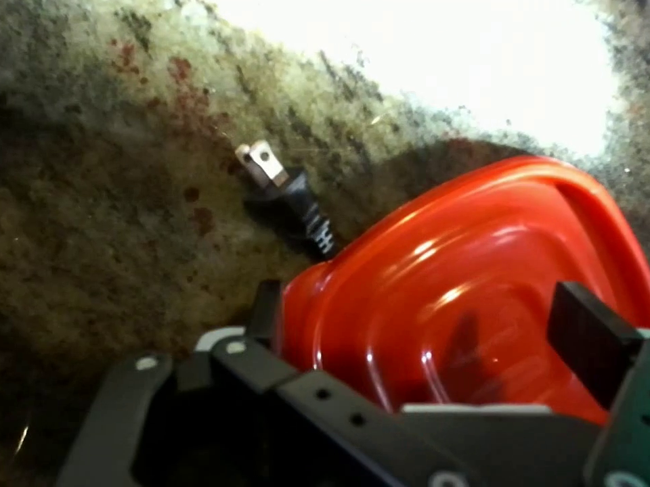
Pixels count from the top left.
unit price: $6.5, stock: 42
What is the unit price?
The unit price is $6.5.

Next: point 75,287 or point 479,417, which is closer to the camera?
Point 479,417 is closer.

Please tell me the depth of the red lid at 480,270 as seen from the camera.
It's about 207 millimetres away.

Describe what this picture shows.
A robot gripper is over a red plastic object on a speckled stone surface, with a black electrical plug lying next to it.

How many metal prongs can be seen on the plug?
Two prongs.

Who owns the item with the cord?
I can't tell from the photo who owns it.

